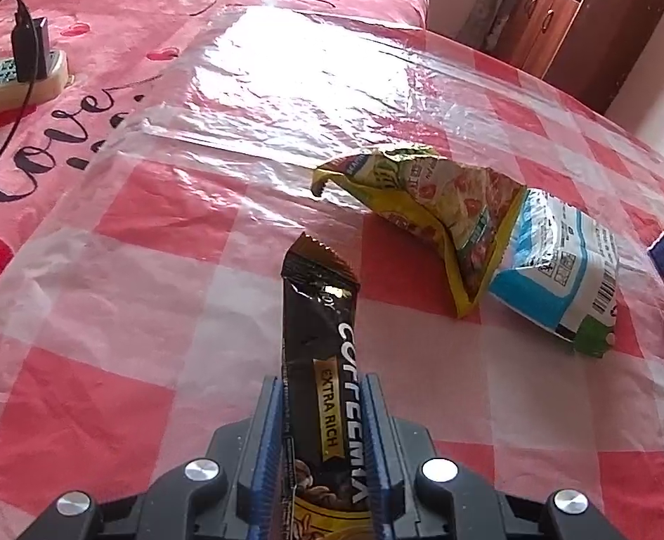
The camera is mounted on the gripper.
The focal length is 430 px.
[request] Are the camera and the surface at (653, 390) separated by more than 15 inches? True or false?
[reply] false
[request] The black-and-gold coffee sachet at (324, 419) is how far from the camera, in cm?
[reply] around 11.1 centimeters
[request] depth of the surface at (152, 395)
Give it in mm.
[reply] around 125 millimeters
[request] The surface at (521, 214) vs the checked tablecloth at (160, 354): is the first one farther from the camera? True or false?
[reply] true
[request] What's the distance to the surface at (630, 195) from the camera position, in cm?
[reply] around 32.2 centimeters
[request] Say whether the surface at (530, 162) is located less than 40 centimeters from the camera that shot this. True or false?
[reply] true
